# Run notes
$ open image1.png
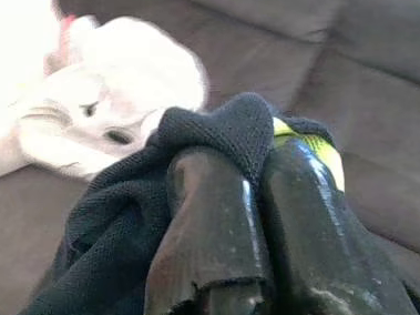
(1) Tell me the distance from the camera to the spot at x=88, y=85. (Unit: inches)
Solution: 29.3 in
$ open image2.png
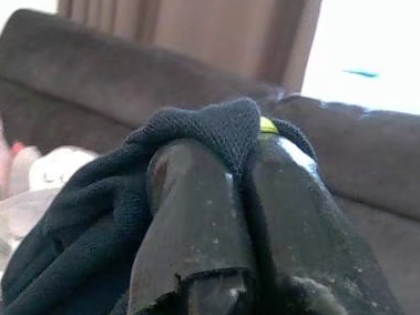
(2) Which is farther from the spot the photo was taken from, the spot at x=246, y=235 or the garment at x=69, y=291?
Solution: The garment at x=69, y=291
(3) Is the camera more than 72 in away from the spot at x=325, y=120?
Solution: No
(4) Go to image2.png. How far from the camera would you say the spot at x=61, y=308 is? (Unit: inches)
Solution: 4.5 in
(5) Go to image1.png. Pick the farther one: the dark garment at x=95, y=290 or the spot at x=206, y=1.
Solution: The spot at x=206, y=1
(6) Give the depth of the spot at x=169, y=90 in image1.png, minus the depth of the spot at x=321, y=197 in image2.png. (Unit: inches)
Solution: 27.1 in
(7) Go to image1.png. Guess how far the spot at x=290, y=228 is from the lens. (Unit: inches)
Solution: 2.5 in
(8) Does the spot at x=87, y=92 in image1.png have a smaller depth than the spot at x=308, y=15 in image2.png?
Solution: Yes
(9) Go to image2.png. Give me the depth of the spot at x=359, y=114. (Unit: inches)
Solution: 39.6 in
